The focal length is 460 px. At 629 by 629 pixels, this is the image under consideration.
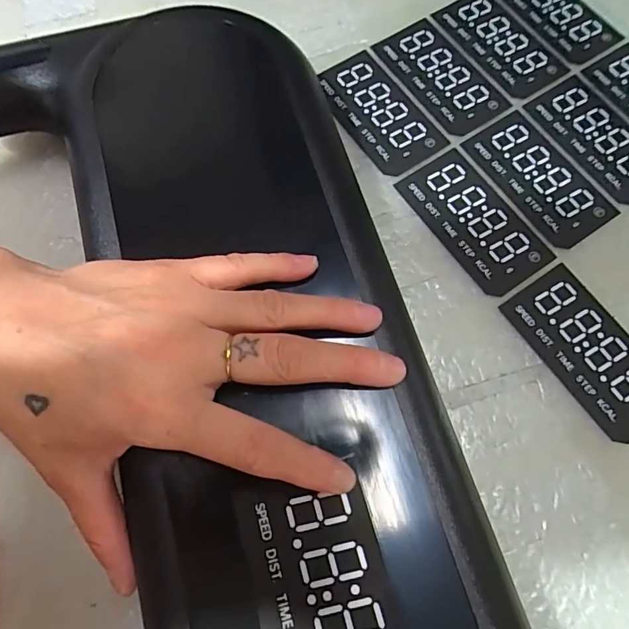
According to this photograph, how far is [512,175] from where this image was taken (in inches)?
11.20

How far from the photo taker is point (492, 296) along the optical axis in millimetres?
258

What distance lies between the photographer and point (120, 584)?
18.6 centimetres

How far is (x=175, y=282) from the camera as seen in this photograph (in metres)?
0.181

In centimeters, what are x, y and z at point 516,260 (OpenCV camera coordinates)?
(11.7, -3.1, 26.5)

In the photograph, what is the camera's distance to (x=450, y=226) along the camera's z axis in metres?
0.272

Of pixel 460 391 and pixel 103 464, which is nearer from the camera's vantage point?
pixel 103 464

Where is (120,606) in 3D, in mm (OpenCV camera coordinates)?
(-89, 134, 211)

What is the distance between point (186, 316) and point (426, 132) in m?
0.204

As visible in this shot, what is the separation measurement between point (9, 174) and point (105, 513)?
220mm

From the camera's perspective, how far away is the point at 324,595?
169mm

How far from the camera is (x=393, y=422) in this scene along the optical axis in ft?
0.619

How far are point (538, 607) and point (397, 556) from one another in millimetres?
94

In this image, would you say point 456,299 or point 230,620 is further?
point 456,299

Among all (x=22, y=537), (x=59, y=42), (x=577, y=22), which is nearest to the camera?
(x=22, y=537)

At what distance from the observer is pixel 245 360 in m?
0.171

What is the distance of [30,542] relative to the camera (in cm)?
21.9

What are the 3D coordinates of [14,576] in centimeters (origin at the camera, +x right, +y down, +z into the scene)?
(-14.0, 12.2, 21.6)

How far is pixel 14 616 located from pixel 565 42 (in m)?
0.467

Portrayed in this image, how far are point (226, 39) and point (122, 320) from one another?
0.577 feet

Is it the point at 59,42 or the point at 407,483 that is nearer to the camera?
the point at 407,483

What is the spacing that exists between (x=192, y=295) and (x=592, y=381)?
0.209 m

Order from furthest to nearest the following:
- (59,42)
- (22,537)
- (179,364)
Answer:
(59,42)
(22,537)
(179,364)
